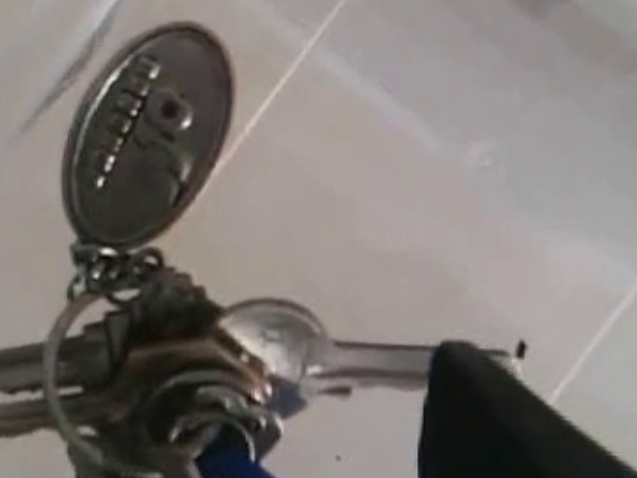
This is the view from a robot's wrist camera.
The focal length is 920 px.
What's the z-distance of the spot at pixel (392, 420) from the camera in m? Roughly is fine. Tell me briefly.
About 0.32 meters from the camera.
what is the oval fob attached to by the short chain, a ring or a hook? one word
ring
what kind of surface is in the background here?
pale, tiled-looking surface with thin lines
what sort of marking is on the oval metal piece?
raised, embossed design
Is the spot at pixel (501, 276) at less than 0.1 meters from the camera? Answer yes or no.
No
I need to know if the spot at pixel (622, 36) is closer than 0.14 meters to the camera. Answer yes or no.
No
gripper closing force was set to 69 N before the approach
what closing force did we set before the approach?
69 N
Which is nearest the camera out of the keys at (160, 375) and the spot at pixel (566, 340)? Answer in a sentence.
It's the keys at (160, 375).
